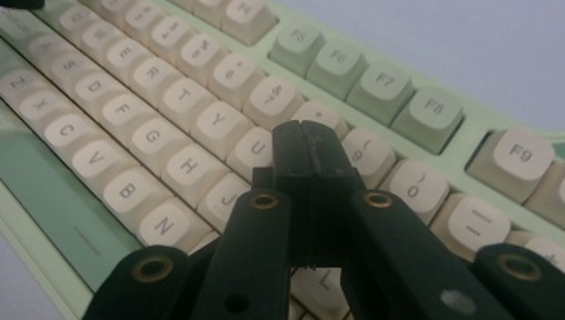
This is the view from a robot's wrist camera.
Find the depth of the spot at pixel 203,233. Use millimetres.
The spot at pixel 203,233 sits about 102 mm away.
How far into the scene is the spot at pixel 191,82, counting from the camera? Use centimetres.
The spot at pixel 191,82 sits about 12.7 cm away.
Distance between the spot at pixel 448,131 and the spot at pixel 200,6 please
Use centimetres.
It comes to 11.3 cm.
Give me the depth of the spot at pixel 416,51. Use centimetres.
Roughly 17.7 cm from the viewpoint.
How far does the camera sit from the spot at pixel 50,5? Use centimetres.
Looks like 15.4 cm.
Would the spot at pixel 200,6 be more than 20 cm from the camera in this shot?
no
